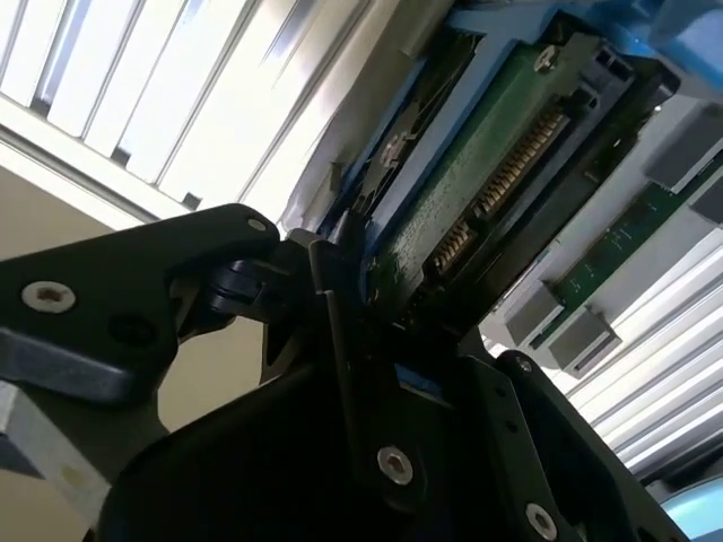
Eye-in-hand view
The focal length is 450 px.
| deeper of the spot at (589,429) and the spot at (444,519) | the spot at (589,429) |
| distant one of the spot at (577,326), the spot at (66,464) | the spot at (577,326) |
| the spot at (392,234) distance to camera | 130 mm |
